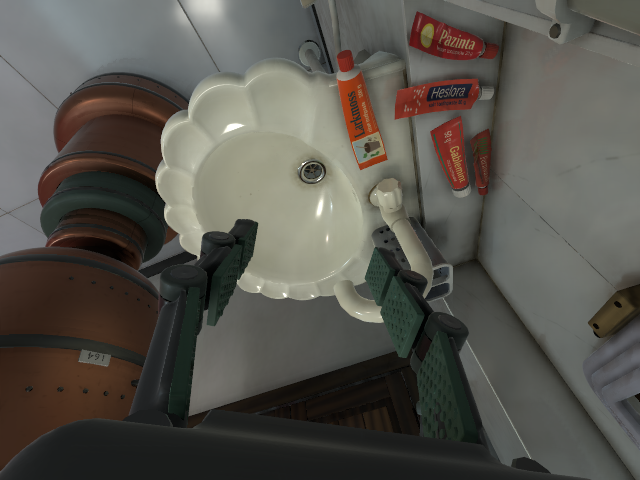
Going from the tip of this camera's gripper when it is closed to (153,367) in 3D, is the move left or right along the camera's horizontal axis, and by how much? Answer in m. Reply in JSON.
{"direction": "left", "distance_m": 0.040}

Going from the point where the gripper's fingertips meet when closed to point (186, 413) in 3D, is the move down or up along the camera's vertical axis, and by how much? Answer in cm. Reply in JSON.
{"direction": "down", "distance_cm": 2.7}

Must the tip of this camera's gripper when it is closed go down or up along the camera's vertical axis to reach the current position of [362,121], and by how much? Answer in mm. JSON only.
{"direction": "up", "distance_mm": 173}

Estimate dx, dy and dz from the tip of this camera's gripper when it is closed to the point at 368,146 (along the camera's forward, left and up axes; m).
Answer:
(0.254, -0.075, 0.153)

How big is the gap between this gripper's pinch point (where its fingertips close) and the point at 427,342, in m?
0.08

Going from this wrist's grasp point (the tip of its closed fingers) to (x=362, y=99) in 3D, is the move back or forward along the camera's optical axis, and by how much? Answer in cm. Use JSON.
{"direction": "forward", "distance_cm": 18.3}

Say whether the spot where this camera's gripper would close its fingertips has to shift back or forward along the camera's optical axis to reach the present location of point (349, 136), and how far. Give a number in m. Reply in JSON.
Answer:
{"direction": "forward", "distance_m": 0.231}

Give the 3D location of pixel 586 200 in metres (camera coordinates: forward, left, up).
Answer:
(0.304, -0.285, 0.042)

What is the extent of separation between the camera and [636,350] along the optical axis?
0.28 metres

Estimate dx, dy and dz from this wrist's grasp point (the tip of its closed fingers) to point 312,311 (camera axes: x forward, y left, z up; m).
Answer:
(1.006, 0.028, -0.281)

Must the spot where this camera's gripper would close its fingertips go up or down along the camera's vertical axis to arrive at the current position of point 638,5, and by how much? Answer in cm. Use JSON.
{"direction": "up", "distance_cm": 8.8}

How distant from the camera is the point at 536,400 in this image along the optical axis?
1.603ft

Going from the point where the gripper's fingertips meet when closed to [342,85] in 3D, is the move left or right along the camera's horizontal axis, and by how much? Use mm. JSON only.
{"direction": "right", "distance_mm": 30}

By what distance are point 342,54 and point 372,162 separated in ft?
0.55

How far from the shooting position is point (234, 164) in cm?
51.0

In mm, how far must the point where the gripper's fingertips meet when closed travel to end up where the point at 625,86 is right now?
287

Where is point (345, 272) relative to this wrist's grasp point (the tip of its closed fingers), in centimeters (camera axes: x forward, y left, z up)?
(50.2, -6.4, -6.3)

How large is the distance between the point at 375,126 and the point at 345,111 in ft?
0.18

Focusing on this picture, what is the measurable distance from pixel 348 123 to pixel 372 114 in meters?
0.03

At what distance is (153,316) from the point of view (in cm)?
62.0
